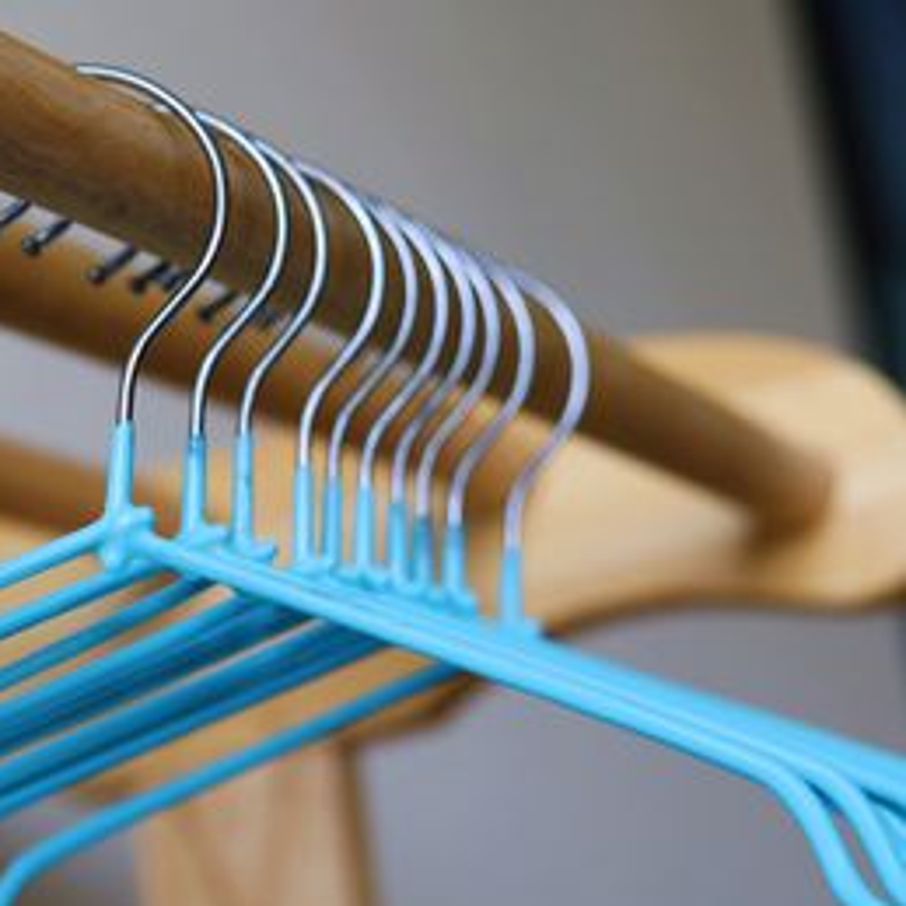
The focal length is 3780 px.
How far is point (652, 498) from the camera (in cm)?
137.9
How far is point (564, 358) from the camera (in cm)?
107.5
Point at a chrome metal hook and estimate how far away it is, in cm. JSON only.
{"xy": [337, 358], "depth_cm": 100.6}
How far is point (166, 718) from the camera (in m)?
1.015
